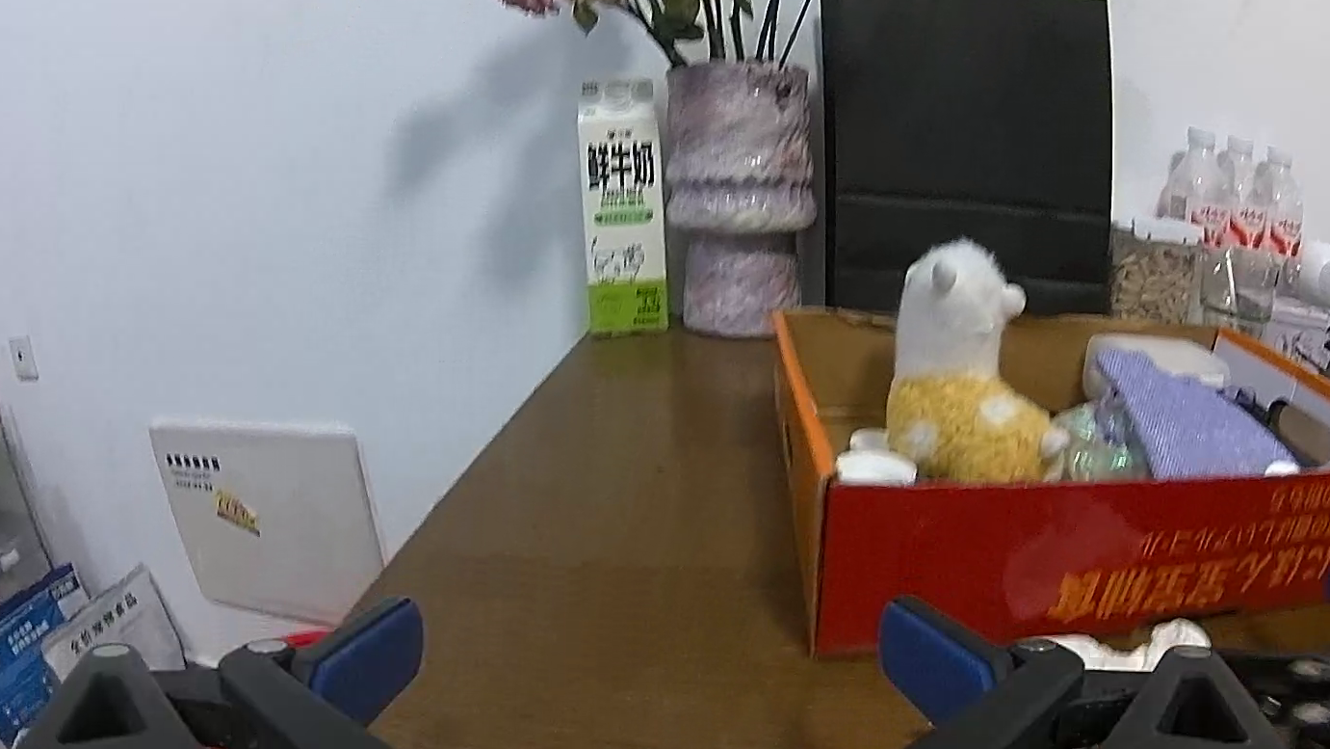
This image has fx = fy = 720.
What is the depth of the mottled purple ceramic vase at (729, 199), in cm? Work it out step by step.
Actual size ~ 12.4 cm
Endpoints: (670, 202), (812, 196)
Size in pixels = sqrt((812 - 670)**2 + (202 - 196)**2) = 142 px
Distance = focal length * actual size / size in pixels = 720 * 12.4 / 142 = 62.9 cm
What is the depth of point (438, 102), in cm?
70.9
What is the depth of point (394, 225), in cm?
77.1
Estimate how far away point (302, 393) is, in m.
0.880
